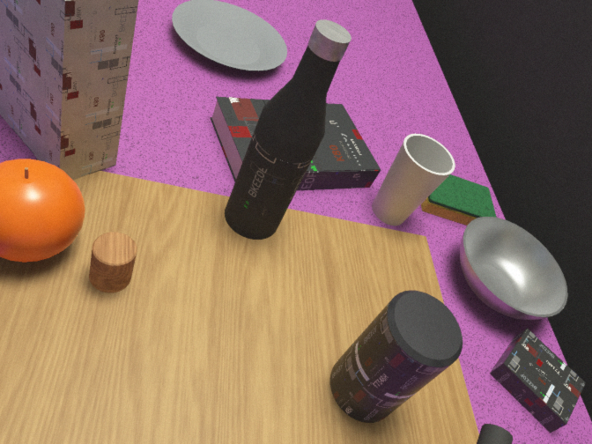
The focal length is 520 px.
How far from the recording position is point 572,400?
20.52 inches

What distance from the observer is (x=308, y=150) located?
461 millimetres

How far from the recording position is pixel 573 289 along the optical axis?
2.332 ft

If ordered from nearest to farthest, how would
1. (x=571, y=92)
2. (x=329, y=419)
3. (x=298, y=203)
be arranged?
1. (x=329, y=419)
2. (x=298, y=203)
3. (x=571, y=92)

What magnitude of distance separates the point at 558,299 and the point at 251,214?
378 millimetres

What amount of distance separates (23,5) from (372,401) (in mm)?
418

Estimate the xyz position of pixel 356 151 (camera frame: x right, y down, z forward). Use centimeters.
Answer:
(7.7, -8.9, 65.4)

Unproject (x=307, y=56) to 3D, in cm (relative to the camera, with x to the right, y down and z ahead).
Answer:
(0.9, -13.1, 41.2)

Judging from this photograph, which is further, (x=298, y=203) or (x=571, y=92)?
(x=571, y=92)

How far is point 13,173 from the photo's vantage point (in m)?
0.408

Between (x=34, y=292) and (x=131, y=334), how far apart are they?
84 millimetres

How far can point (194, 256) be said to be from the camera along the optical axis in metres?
0.509

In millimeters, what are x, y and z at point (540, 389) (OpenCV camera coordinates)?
(250, 172, 516)

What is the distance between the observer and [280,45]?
78.2 cm

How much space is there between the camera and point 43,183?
1.351 feet

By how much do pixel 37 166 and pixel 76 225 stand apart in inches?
2.15

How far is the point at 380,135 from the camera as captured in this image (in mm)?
757

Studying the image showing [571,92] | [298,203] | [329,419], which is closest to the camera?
[329,419]

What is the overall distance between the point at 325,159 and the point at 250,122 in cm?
9.8

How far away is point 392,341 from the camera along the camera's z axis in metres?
0.378

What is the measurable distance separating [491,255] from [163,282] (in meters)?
0.412

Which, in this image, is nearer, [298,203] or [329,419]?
[329,419]
